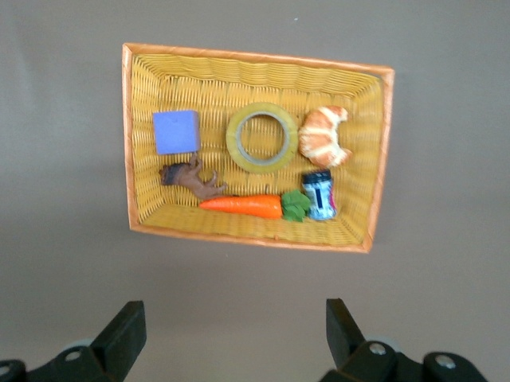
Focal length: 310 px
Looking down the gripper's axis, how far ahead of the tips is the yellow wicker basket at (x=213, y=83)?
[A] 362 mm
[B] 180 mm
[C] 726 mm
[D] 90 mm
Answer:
A
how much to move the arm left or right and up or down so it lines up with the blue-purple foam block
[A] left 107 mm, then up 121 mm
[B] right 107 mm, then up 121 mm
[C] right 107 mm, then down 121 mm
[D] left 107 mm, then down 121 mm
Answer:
A
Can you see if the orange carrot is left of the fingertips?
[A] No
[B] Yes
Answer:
A
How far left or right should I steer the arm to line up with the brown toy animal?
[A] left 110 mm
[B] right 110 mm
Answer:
A
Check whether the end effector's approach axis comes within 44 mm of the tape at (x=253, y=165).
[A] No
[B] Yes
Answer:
A
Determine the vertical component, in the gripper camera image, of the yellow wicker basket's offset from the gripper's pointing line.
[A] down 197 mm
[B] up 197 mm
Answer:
B
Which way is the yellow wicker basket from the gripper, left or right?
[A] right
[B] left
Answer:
B
